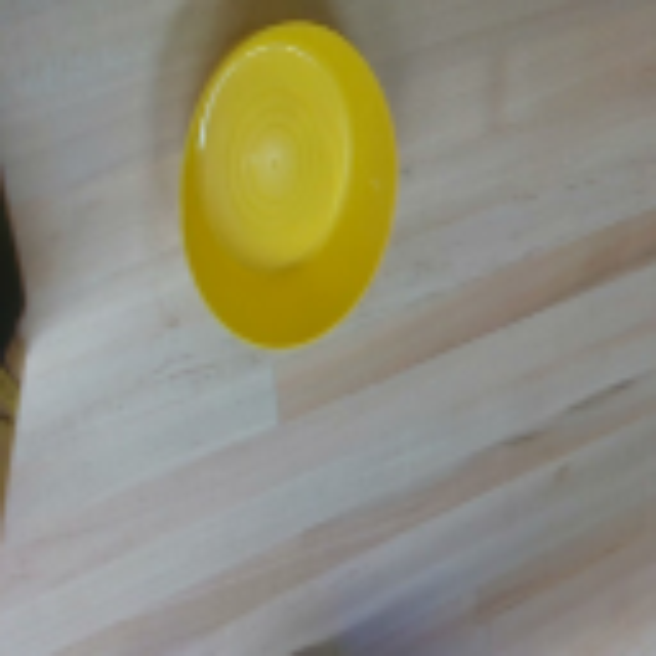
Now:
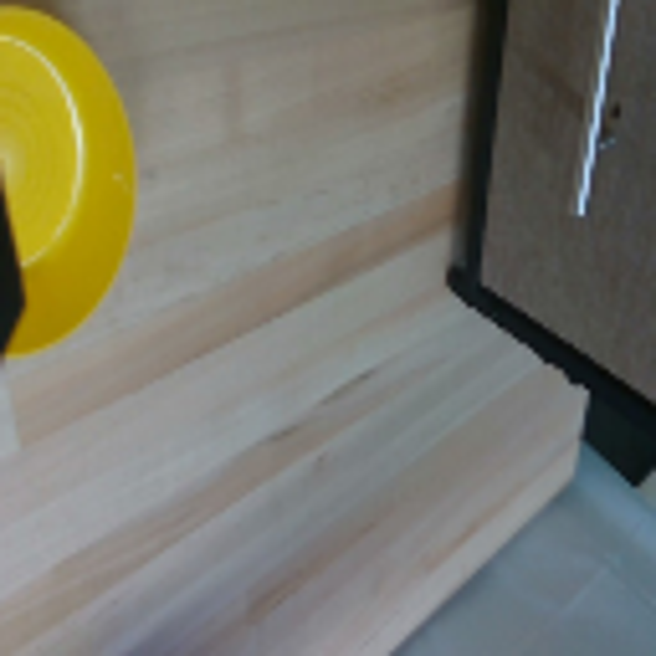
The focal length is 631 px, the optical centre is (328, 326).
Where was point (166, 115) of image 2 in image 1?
[426, 111]
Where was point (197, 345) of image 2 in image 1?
[439, 343]
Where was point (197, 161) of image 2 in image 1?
[453, 157]
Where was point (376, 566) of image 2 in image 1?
[614, 591]
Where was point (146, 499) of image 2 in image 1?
[381, 487]
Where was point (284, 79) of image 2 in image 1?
[552, 64]
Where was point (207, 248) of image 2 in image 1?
[456, 246]
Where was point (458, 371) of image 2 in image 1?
out of view
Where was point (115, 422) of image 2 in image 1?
[358, 411]
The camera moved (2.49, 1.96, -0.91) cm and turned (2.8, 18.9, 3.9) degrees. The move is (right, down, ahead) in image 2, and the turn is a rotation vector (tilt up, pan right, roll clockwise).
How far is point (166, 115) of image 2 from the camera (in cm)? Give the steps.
Same point in image 1: (426, 111)
Lens distortion: small, but non-square pixels can throw off triangulation
Depth by eye: about 38.3 cm
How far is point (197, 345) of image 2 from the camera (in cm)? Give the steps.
Same point in image 1: (439, 343)
Lens distortion: small
Corrected for the turn = (439, 343) rotated by (-2.8, -18.9, -3.9) degrees = (231, 374)
Disparity in x = 231 - 197 = 34 px
Pixels from centre = 231 - 328 = -97 px
Depth = (focal length * move right - pixels from centre * move ahead) / disparity = (631 * 2.49 - (-97) * (-0.91)) / 34 = (1571.19 - 88.27) / 34 = 1482.92 / 34 = 43.6 cm
